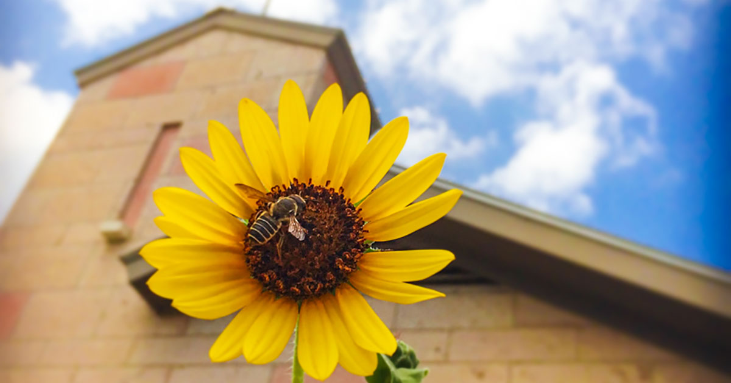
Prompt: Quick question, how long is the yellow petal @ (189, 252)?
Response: 2.4 cm

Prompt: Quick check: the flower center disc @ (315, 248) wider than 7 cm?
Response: no

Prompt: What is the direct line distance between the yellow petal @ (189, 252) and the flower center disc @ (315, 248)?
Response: 3.3 cm

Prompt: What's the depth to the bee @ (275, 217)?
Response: 20.9 cm

